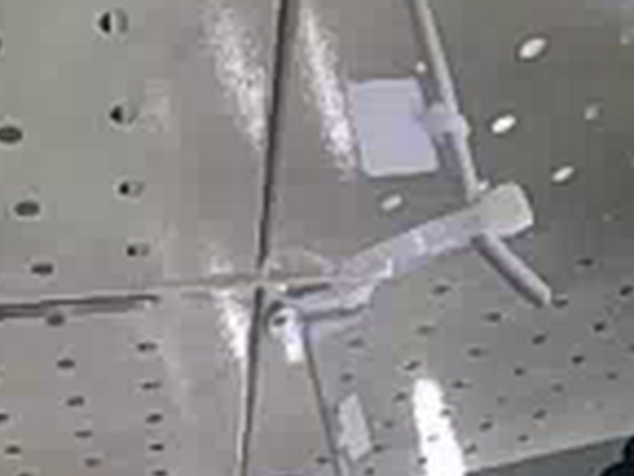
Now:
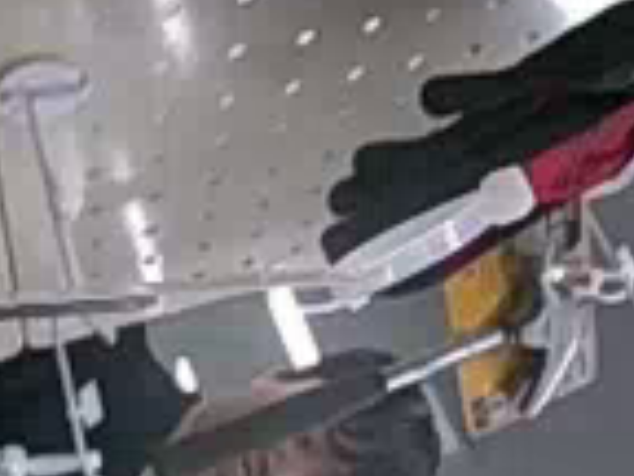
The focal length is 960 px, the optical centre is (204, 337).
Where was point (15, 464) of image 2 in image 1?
out of view
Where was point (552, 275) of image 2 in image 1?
out of view
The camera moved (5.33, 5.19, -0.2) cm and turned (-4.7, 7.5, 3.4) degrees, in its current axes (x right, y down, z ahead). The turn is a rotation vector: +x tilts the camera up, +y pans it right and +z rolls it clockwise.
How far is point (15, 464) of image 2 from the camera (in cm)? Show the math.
Same point in image 1: out of view, so can't triangulate
Depth ≈ 45.9 cm
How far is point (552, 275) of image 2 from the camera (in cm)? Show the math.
Same point in image 1: out of view, so can't triangulate
Depth ≈ 50.9 cm
